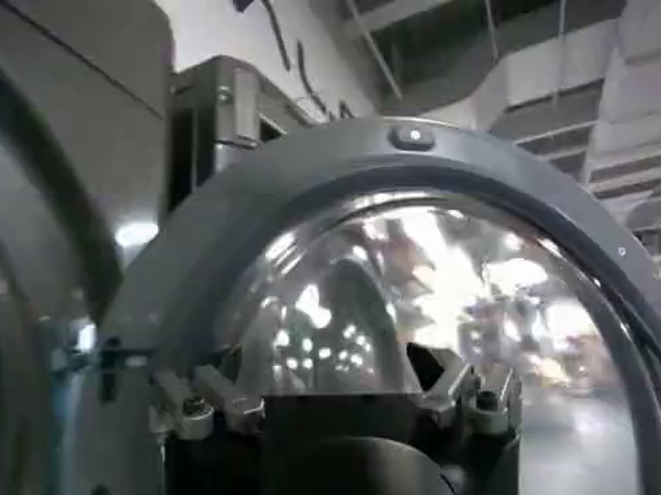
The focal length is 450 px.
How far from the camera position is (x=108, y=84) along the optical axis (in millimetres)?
415

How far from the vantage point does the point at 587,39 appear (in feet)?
16.21

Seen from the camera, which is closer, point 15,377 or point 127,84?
point 15,377

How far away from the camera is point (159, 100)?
18.84 inches

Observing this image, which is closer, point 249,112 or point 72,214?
point 72,214

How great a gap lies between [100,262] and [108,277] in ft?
0.04

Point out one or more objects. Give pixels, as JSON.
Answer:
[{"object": "door", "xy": [443, 297]}]

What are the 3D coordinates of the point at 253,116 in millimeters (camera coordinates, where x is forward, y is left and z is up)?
(584, 102, 173)

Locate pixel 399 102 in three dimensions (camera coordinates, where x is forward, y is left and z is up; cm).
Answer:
(551.9, -83.6, 177.5)

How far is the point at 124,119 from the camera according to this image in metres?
0.43

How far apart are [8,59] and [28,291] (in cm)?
17.8

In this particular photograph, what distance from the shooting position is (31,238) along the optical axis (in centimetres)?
30.0

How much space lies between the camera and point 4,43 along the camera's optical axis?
32.3 centimetres

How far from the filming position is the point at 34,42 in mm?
348

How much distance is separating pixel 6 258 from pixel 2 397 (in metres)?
0.09

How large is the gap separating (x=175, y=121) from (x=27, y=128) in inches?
10.01

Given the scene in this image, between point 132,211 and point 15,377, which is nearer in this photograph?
point 15,377

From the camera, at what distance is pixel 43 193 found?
311 mm
